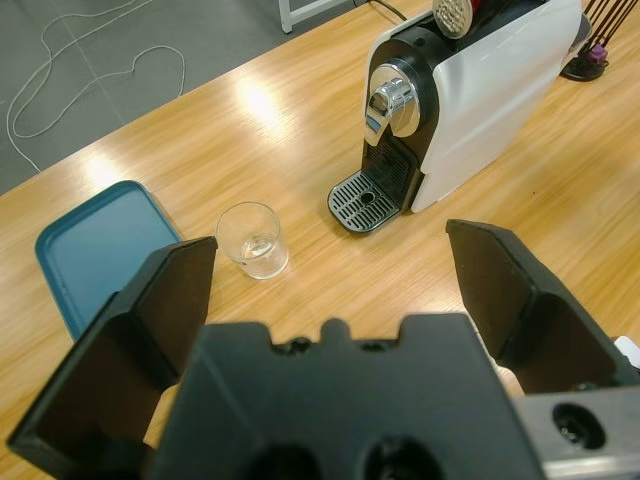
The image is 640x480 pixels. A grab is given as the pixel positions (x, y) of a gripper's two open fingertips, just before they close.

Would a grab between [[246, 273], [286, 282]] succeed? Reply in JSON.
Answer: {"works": false, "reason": "finger_hits_object"}

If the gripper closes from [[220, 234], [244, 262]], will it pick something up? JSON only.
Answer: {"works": false, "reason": "finger_hits_object"}

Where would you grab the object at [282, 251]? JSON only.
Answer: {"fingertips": [[258, 244], [277, 278]]}

